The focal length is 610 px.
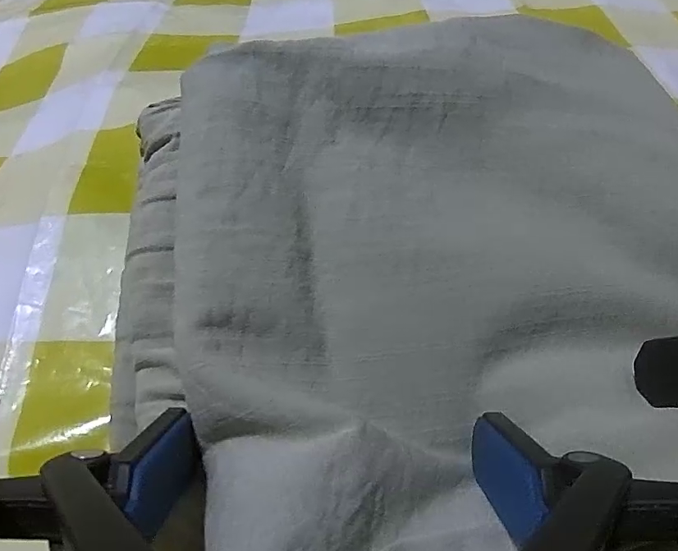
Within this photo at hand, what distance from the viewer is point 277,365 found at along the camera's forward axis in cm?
14.9

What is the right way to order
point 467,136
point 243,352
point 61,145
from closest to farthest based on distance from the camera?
point 243,352 < point 467,136 < point 61,145

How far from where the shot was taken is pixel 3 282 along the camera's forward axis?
21.7 cm

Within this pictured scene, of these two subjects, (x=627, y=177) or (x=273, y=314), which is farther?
(x=627, y=177)

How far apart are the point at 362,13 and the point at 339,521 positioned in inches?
12.38

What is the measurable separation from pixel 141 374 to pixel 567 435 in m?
0.112

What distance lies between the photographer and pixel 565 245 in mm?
176

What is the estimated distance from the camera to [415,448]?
141 millimetres

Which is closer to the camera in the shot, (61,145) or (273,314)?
(273,314)

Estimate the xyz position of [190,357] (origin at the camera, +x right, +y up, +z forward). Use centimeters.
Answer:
(-3.6, -2.0, 14.4)

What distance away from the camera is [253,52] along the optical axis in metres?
0.193

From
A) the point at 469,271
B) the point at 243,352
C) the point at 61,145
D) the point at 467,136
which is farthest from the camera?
the point at 61,145

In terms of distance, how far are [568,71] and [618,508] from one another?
0.181m

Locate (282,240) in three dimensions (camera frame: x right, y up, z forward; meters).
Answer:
(-0.015, 0.010, 0.169)

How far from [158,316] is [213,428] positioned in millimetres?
41

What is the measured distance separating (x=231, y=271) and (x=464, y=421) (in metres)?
0.072

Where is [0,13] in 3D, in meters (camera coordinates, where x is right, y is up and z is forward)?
(-0.271, 0.211, 0.406)

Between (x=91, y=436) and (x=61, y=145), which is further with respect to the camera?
(x=61, y=145)

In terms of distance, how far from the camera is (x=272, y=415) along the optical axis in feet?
0.448

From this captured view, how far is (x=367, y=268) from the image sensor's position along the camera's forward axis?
0.554 ft

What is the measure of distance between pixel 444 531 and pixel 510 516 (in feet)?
0.073

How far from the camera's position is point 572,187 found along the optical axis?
18.7 cm

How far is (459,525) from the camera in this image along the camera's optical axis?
131 millimetres
